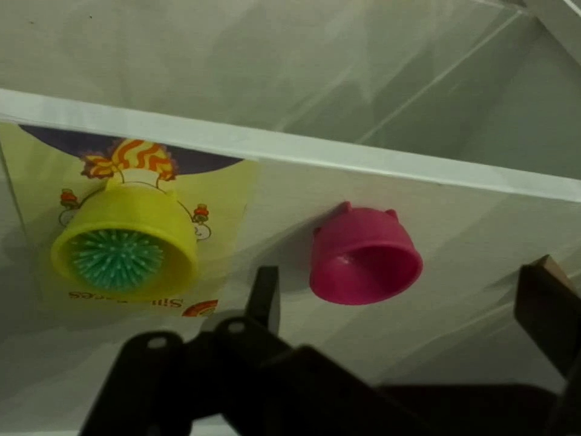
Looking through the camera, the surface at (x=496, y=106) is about 21 in away.
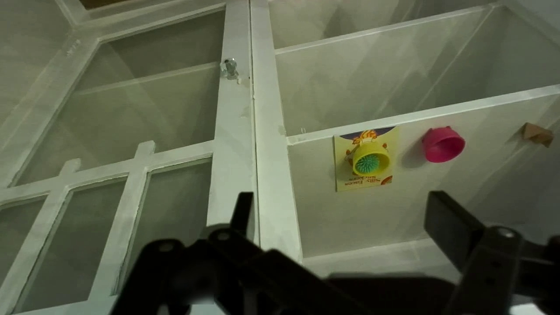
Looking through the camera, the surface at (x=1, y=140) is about 25 in away.
